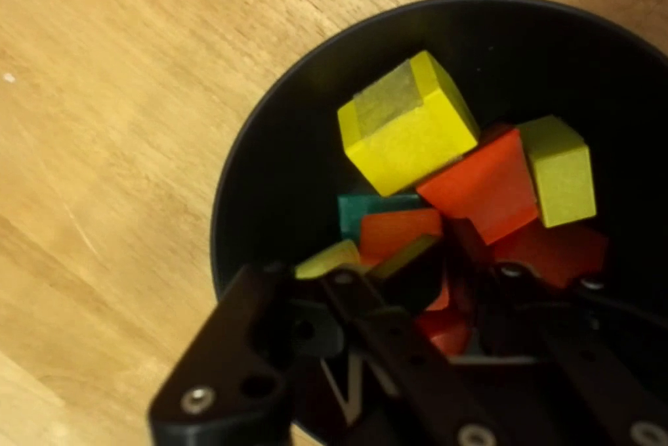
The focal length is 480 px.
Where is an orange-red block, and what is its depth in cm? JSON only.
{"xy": [479, 190], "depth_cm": 17.3}
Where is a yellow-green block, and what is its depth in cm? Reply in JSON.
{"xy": [409, 128], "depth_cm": 15.9}
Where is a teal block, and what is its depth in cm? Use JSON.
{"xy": [356, 205], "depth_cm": 18.9}
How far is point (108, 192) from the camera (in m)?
0.240
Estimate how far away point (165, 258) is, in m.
0.246
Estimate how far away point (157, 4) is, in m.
0.211
